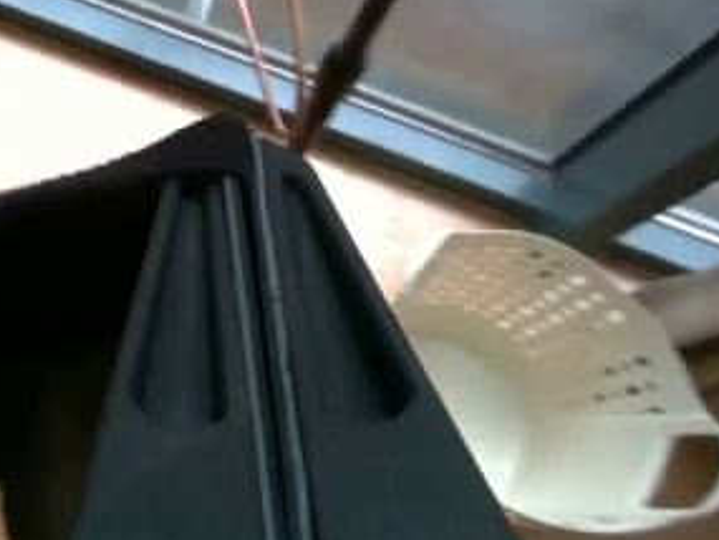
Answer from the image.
Q: What's the camera depth reading for the point at (x=415, y=102)? Round it. Answer in a sentence.
A: In this image, the depth of the point at (x=415, y=102) is roughly 1.5 m.
Q: The point at (x=377, y=97) nearer to the lens than the point at (x=616, y=417)?
A: No
Q: How far does the point at (x=74, y=3) sit from the point at (x=377, y=97)? Round it. Answer in a sentence.
A: Between the point at (x=377, y=97) and the point at (x=74, y=3), the distance is 0.6 m.
Q: Where along the depth axis is the point at (x=74, y=3), counting from the camera? Round it. Answer in a sentence.
A: The camera is separated from the point at (x=74, y=3) by 1.4 m.
Q: Distance from camera to the point at (x=326, y=1): does it exceed 3 m?
A: No
Q: Estimate the camera's range to the point at (x=450, y=281). Round it. Answer in a sentence.
A: In this image, the depth of the point at (x=450, y=281) is roughly 1.3 m.
Q: What is the distance between the camera and the point at (x=407, y=71)? Round it. Answer in a sentence.
A: The camera depth at the point at (x=407, y=71) is 1.5 m.
